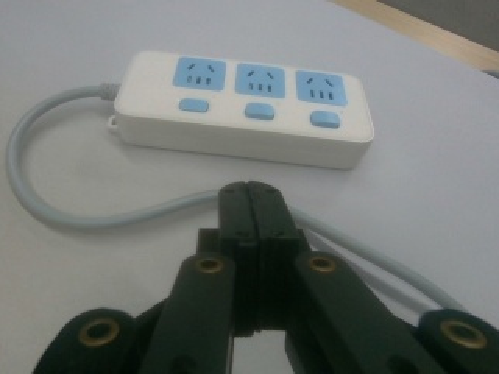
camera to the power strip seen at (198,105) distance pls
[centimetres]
About 21.6 cm

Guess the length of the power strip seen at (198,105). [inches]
About 6.4 in

